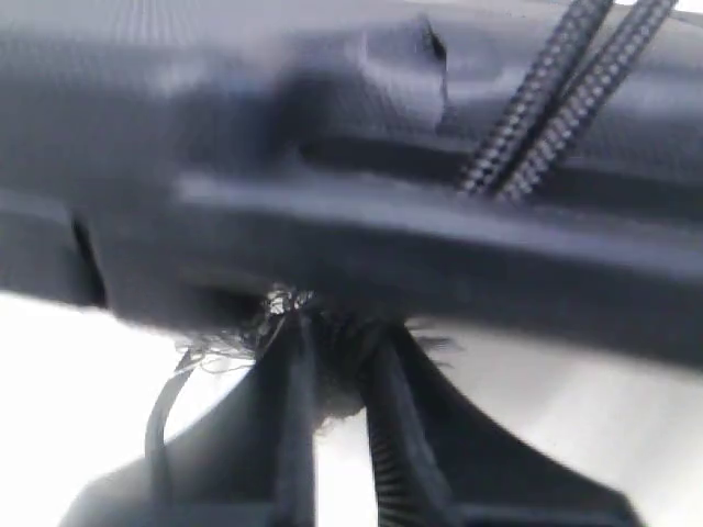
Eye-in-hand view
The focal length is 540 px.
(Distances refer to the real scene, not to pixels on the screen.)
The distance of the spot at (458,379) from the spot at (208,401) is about 11.1 centimeters.
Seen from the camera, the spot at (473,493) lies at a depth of 5.5 centimeters.
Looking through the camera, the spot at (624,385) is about 22.6 centimeters away.
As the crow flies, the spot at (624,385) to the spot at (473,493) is 20.2 centimeters.
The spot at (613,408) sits 22.4 centimeters from the camera.
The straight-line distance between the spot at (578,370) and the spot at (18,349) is 25.8 centimeters.
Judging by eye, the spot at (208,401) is 24.3 centimeters from the camera.
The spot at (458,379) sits 23.3 centimeters from the camera.
